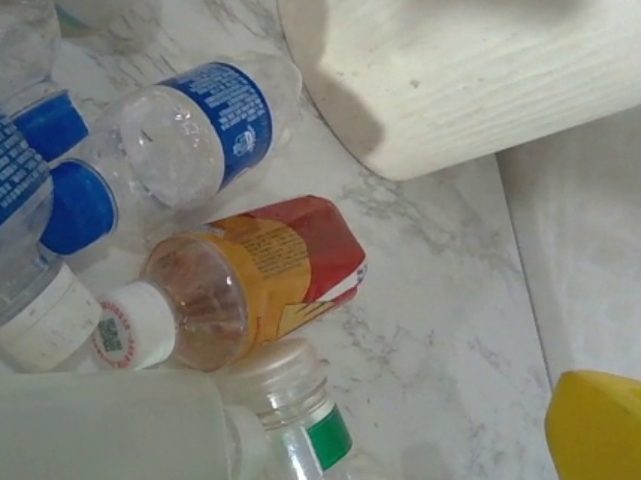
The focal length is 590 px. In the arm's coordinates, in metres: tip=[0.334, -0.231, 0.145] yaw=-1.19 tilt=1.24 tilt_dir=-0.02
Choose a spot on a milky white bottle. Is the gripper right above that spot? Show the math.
Milky white bottle: at (87, 473)
Going straight down, the gripper lands at: (17, 444)
Gap right in the picture ≈ 0.020 m
Gap up in the picture ≈ -0.005 m
Picture right, in the arm's axes = (cos(yaw), sin(yaw)) = (cos(-1.19), sin(-1.19)) = (0.372, -0.928)
Picture up, in the arm's axes = (-sin(yaw), cos(yaw)) = (0.928, 0.372)
Move = gap right · picture right + gap up · picture up = 0.020 · (0.372, -0.928) + (-0.005) · (0.928, 0.372) = (0.003, -0.020) m
Target = tip + move = (0.334, -0.231) + (0.003, -0.020) = (0.337, -0.251) m
Length of the move = √(0.003² + (-0.020)²) = 0.02022 m
Lined up (within 0.02 m)? 0.02022 ≥ 0.02, so no
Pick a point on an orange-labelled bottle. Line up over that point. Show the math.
Orange-labelled bottle: at (257, 286)
Going straight down, the gripper lands at: (17, 444)
Gap right in the picture ≈ 0.082 m
Gap up in the picture ≈ 0.068 m
Picture right, in the arm's axes = (cos(yaw), sin(yaw)) = (cos(-1.19), sin(-1.19)) = (0.372, -0.928)
Picture up, in the arm's axes = (-sin(yaw), cos(yaw)) = (0.928, 0.372)
Move = gap right · picture right + gap up · picture up = 0.082 · (0.372, -0.928) + 0.068 · (0.928, 0.372) = (0.094, -0.051) m
Target = tip + move = (0.334, -0.231) + (0.094, -0.051) = (0.428, -0.282) m
Length of the move = √(0.094² + (-0.051)²) = 0.107 m
Already lined up (within 0.02 m)? 0.107 ≥ 0.02, so no
